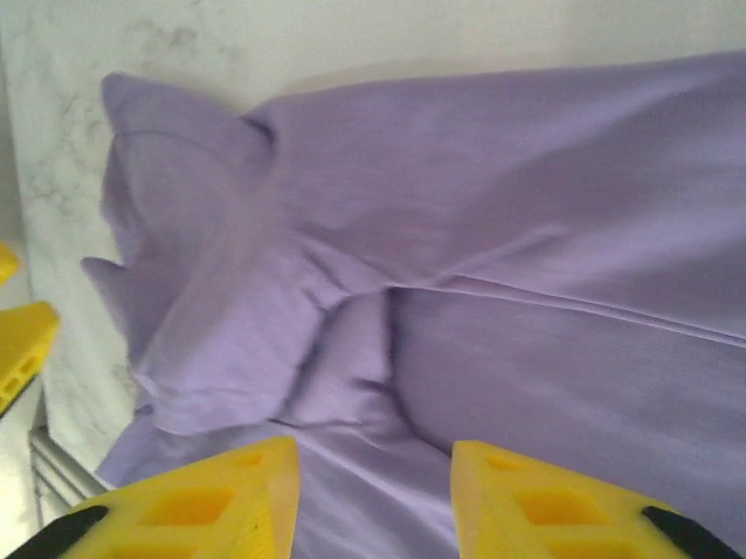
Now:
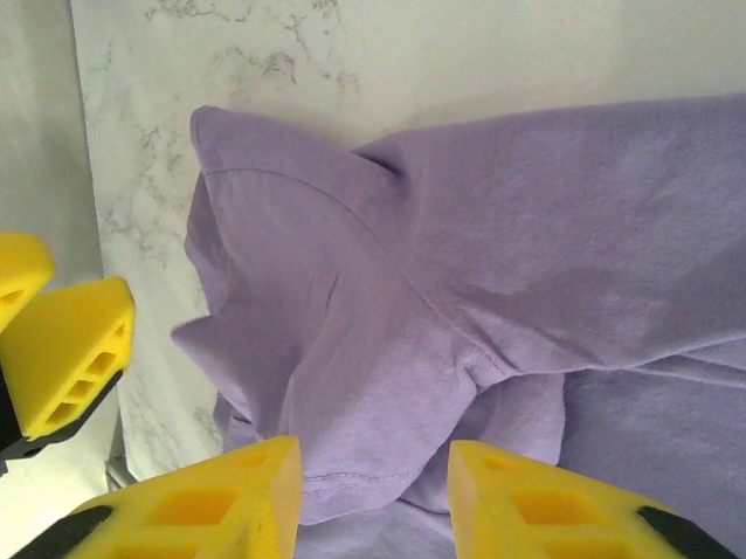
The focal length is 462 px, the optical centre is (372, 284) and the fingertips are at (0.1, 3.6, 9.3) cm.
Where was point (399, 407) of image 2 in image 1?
[259, 328]
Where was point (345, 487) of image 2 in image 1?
[221, 402]
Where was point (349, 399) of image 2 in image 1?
[218, 322]
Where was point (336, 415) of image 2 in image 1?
[209, 337]
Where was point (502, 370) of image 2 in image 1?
[335, 292]
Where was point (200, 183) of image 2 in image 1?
[111, 145]
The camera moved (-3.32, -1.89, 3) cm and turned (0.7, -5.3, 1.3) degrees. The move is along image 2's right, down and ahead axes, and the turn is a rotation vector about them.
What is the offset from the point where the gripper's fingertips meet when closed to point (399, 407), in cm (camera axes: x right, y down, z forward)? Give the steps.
Same point in image 1: (259, 328)
Lens distortion: small
With the camera's turn undone = (259, 328) rotated by (-0.7, 5.3, -1.3) degrees = (304, 335)
Shift in x = 304 − 399 = -95 px
Pixels from centre = 304 − 372 = -68 px
Depth = (focal length × move right − pixels from centre × move ahead) ÷ shift = (462 × (-3.32) − (-68) × 3) ÷ (-95) = (-1533.84 − (-204)) ÷ (-95) = -1329.84 ÷ (-95) = 14.0 cm
Right of the camera = (x − centre x) × depth ÷ focal length = (399 − 372) × 14.0 ÷ 462 = 0.8 cm
Down from the camera = (y − centre y) × depth ÷ focal length = (407 − 284) × 14.0 ÷ 462 = 3.7 cm
From the fingertips = (right, down, depth) − fingertips = (0.8, 3.7, 14.0) − (0.1, 3.6, 9.3) = (0.7, 0.1, 4.7) cm
Between the fingers? no
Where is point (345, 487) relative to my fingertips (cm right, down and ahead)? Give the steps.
Same point in image 1: (221, 402)
Lens distortion: small
With the camera's turn undone = (221, 402) rotated by (-0.7, 5.3, -1.3) degrees = (269, 408)
Shift in y = 408 − 487 = -79 px
Pixels from centre = 408 − 284 = 124 px
Depth = (focal length × move down − pixels from centre × move ahead) ÷ shift = (462 × (-1.89) − 124 × 3) ÷ (-79) = (-873.18 − 372) ÷ (-79) = -1245.18 ÷ (-79) = 15.8 cm
Right of the camera = (x − centre x) × depth ÷ focal length = (345 − 372) × 15.8 ÷ 462 = -0.9 cm
Down from the camera = (y − centre y) × depth ÷ focal length = (487 − 284) × 15.8 ÷ 462 = 6.9 cm
From the fingertips = (right, down, depth) − fingertips = (-0.9, 6.9, 15.8) − (0.1, 3.6, 9.3) = (-1.0, 3.3, 6.5) cm
Between the fingers? no
